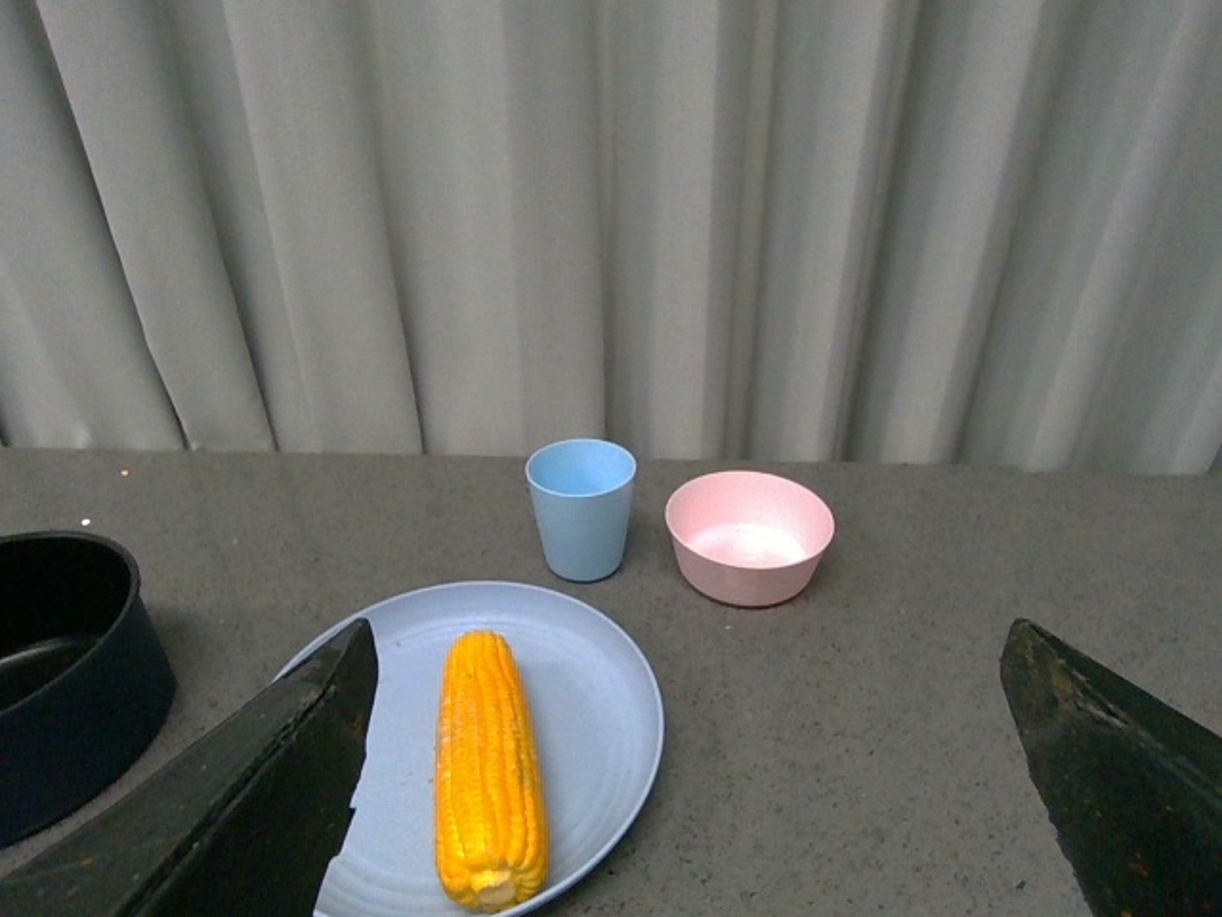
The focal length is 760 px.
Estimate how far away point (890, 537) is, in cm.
60.3
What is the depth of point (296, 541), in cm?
60.4
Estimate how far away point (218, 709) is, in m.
0.46
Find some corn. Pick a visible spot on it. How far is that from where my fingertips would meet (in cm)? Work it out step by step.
Where the fingertips would meet: at (671, 639), depth ≈ 10.0 cm
Corn: at (489, 851), depth ≈ 32.2 cm
Ahead = object depth − fingertip depth = 32.2 − 10.0 = 22.2 cm
Right of the fingertips ≈ -6.0 cm
Down from the fingertips ≈ 14.0 cm
Total distance = √(ahead² + right² + down²) = √(22.2² + (-6.0)² + 14.0²) = 26.9 cm
